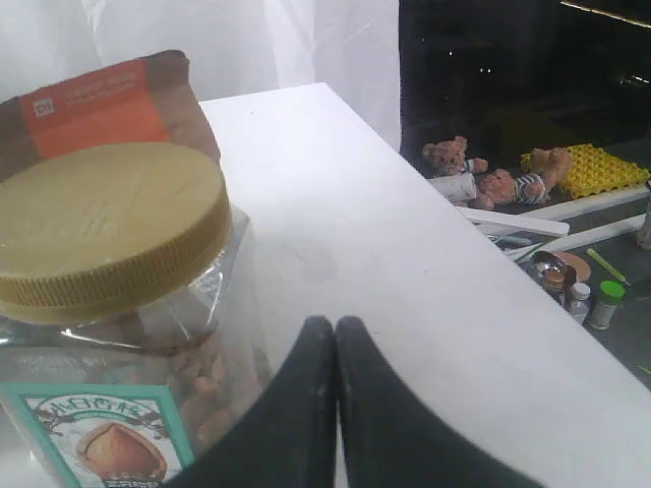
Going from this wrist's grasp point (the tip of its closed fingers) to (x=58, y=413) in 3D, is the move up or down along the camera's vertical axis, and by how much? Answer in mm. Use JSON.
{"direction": "down", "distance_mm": 40}

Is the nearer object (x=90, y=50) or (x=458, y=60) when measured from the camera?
(x=90, y=50)

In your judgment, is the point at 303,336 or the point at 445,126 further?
the point at 445,126

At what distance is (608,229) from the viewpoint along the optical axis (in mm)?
1306

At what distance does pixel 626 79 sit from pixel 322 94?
202.9 cm

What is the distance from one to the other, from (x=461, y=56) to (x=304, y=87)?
2081 millimetres

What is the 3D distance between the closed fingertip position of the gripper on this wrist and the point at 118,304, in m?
0.081

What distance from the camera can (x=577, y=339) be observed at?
1.074ft

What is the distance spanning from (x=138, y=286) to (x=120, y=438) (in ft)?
0.271

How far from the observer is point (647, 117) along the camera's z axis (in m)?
2.164

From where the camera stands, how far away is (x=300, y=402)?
0.081 metres

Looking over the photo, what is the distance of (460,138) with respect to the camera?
180.8 cm

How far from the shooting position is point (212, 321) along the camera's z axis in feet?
0.602

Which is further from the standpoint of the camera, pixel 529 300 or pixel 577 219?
pixel 577 219

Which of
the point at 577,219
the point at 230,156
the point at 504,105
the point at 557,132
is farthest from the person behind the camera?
the point at 504,105

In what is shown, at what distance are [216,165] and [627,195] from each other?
1.597m

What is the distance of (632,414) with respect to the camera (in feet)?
0.922

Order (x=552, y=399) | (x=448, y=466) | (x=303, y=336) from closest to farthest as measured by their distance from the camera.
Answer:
(x=448, y=466) → (x=303, y=336) → (x=552, y=399)

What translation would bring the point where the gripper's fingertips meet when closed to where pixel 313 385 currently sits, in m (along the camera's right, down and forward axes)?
(-0.003, -0.006, -0.034)

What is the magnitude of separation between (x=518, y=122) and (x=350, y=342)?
2354mm

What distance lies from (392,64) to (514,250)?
1.921 ft

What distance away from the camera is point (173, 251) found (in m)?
0.166

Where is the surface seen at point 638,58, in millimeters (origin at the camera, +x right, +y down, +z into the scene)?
(1325, -693, 2135)

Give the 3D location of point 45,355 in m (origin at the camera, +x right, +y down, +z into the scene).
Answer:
(-0.097, 0.046, 0.176)

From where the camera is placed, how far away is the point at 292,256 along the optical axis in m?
0.411

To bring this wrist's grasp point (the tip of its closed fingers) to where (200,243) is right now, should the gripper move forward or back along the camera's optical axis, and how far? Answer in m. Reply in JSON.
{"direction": "forward", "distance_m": 0.055}

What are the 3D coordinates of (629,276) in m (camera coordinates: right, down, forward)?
(0.705, 0.124, 1.172)
